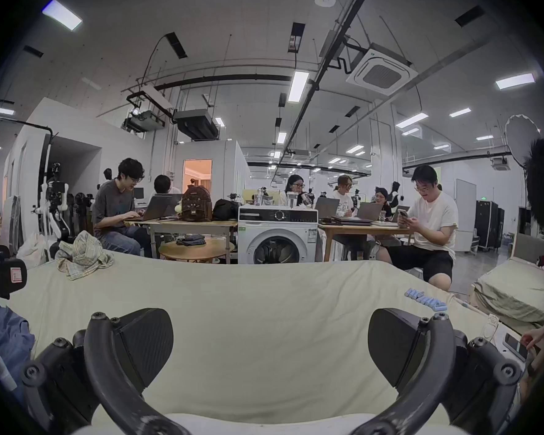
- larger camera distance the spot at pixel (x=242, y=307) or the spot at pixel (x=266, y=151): the spot at pixel (x=266, y=151)
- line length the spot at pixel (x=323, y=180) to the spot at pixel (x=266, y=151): 288 centimetres
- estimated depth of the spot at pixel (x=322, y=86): 473 centimetres
